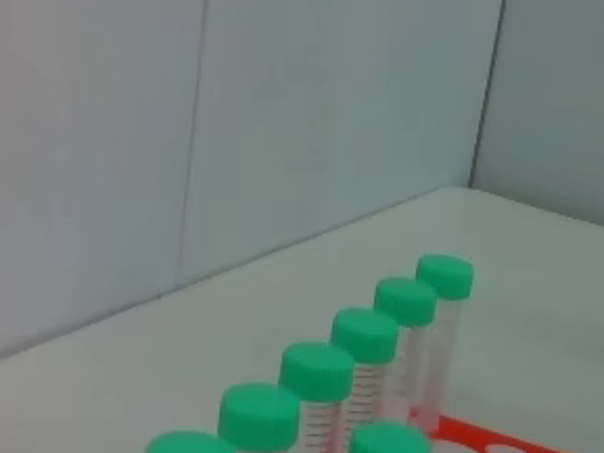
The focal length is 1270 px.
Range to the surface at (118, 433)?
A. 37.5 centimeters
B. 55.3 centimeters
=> B.
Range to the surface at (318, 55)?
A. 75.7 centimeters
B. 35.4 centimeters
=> A.
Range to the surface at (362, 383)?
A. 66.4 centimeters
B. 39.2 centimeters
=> B.
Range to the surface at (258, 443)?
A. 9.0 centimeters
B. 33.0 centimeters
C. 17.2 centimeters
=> B.
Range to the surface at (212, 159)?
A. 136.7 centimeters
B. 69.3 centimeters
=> B.
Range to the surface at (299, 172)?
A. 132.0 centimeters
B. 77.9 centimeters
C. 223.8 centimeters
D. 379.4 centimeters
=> B.
